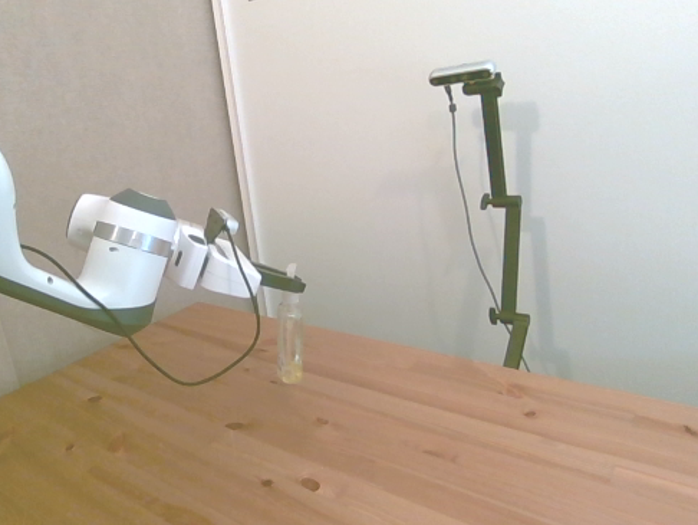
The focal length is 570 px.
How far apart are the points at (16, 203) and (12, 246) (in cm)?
4.3
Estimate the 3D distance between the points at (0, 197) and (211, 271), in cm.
29.1
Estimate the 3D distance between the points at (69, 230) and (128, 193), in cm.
11.4
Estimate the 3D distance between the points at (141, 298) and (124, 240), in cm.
7.3
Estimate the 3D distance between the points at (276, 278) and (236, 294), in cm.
11.0
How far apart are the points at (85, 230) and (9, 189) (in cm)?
19.3
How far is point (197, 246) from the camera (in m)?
0.755
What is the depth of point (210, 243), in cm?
82.5
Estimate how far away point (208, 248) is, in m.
0.787
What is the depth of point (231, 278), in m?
0.758
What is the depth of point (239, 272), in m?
0.759
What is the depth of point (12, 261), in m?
0.567
